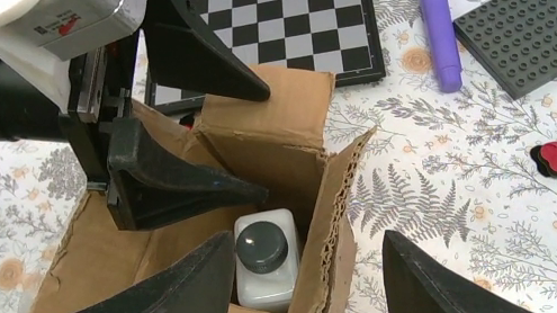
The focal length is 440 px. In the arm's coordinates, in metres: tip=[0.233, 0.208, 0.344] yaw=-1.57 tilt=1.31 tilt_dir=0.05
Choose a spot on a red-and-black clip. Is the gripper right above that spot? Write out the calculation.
Red-and-black clip: pixel (555, 158)
Where the gripper would land: (336, 287)
Offset right in the image ≈ 0.206 m
Offset up in the image ≈ 0.178 m
Image right, in the arm's axes = (cos(yaw), sin(yaw)) = (cos(-1.57), sin(-1.57)) = (0.001, -1.000)
Image up, in the arm's axes = (-sin(yaw), cos(yaw)) = (1.000, 0.001)
Move = offset right × image right + offset up × image up = 0.206 × (0.001, -1.000) + 0.178 × (1.000, 0.001) = (0.178, -0.206) m
Goal = tip + move = (0.233, 0.208) + (0.178, -0.206) = (0.411, 0.002) m
Distance to move = √(0.178² + (-0.206)²) = 0.272 m
Lined up (within 0.02 m)? 0.272 ≥ 0.02, so no
